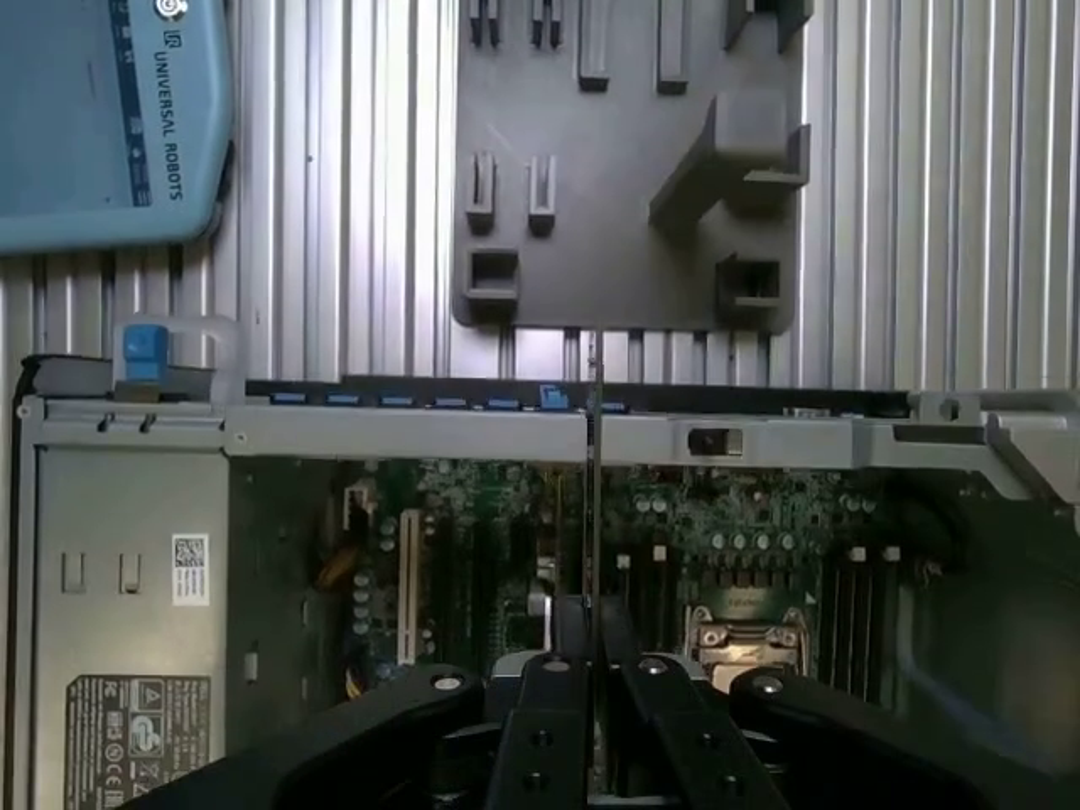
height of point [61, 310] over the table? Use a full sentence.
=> Measured up from the table, point [61, 310] is at 0 mm.
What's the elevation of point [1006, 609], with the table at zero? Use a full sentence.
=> Relative to the table, the height of point [1006, 609] is 104 mm.
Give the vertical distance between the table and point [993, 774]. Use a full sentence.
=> Relative to the table, the height of point [993, 774] is 329 mm.
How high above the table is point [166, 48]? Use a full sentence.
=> Point [166, 48] is 37 mm above the table.
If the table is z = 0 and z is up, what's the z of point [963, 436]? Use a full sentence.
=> Point [963, 436] is 153 mm above the table.
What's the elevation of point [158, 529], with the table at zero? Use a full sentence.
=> Point [158, 529] is 164 mm above the table.
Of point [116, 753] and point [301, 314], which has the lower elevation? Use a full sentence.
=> The one that's lower is point [301, 314].
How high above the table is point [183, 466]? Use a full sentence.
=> Measured up from the table, point [183, 466] is at 164 mm.
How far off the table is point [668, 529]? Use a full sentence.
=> Point [668, 529] is 17 mm above the table.
